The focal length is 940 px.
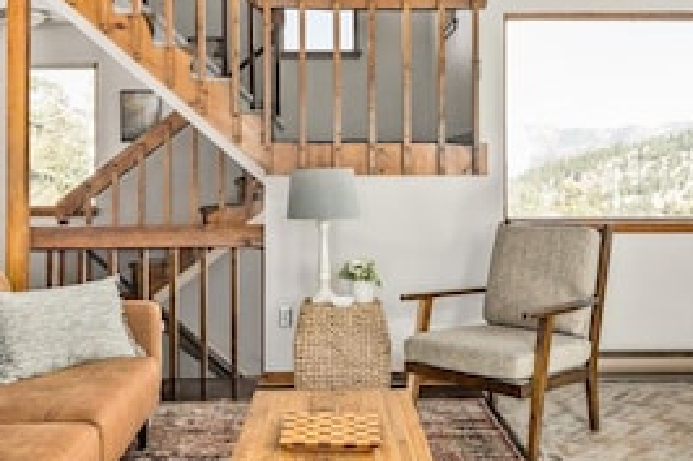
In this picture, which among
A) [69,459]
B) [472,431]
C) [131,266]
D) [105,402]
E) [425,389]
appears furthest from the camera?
[131,266]

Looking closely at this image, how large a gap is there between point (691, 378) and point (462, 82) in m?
2.47

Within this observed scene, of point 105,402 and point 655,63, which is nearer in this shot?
point 105,402

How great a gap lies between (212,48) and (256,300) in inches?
82.6

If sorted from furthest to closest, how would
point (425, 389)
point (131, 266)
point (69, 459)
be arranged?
1. point (131, 266)
2. point (425, 389)
3. point (69, 459)

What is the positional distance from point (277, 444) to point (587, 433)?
214 centimetres

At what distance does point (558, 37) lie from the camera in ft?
19.3

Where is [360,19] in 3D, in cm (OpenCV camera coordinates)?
(11, -168, 755)

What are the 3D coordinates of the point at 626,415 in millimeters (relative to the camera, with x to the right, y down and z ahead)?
(1475, 976, 4975)

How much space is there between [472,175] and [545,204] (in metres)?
0.60

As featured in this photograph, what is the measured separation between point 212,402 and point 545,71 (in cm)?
287

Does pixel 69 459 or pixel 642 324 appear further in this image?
pixel 642 324

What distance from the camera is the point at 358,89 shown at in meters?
7.67

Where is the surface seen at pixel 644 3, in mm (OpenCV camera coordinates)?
(1813, -1377, 5781)

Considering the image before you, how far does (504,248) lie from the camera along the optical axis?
16.8ft

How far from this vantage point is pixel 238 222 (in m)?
6.49

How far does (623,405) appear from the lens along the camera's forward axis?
5195 millimetres

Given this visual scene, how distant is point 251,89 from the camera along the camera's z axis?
23.3 ft

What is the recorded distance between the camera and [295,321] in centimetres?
559

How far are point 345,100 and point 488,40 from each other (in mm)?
2140

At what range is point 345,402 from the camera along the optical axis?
3.58 metres

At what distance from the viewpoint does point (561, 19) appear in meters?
5.83

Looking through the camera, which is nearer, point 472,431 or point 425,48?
point 472,431
